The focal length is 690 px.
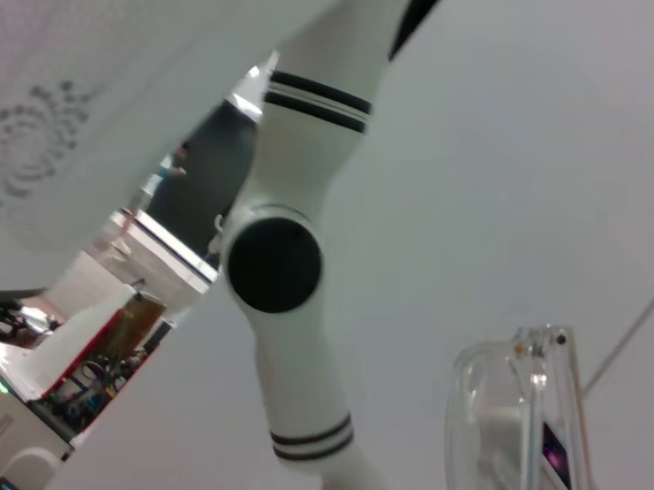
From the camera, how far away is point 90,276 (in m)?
4.05

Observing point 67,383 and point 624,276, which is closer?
point 624,276

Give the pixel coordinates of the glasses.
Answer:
(504, 420)

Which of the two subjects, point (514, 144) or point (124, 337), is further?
point (124, 337)

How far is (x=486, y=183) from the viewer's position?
76.0 cm

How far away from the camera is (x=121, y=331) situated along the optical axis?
193.4cm

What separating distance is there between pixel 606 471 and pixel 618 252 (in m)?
0.22

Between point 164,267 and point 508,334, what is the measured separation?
419.3 centimetres

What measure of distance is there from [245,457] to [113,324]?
1272mm

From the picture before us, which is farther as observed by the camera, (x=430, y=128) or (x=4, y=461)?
(x=4, y=461)

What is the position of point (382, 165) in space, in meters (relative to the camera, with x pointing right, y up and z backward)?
(0.062, 0.089, -0.771)

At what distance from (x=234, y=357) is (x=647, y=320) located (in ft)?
1.43

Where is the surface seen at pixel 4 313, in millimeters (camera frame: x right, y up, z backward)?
(-1194, -253, -2597)

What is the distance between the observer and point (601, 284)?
73.7 centimetres

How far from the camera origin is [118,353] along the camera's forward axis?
6.404ft

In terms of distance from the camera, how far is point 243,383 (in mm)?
759

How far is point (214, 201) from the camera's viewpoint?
515.0 cm

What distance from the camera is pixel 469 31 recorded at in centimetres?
78.1
